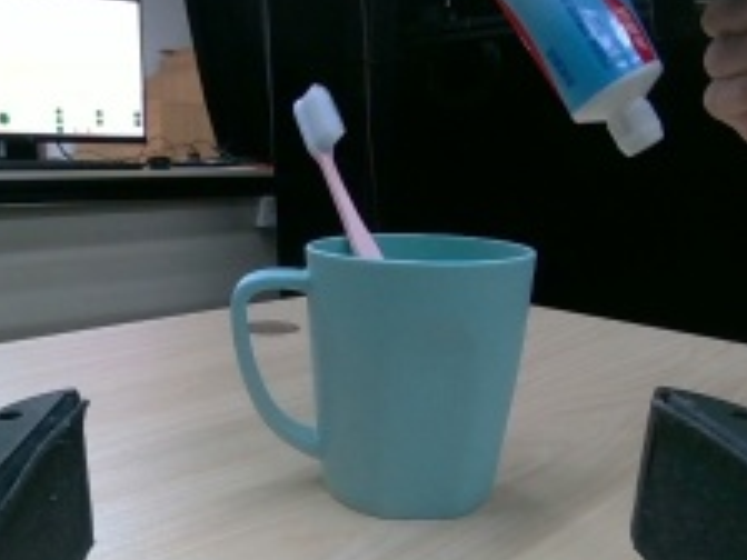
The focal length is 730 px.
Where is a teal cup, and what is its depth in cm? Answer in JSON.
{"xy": [421, 311], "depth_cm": 24.6}
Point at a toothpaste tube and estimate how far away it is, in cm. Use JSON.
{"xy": [578, 25], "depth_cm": 28.0}
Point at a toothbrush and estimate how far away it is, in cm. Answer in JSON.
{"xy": [318, 115], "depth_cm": 31.2}
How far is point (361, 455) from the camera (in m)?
0.275
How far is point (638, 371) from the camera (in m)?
0.472
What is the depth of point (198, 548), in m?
0.260
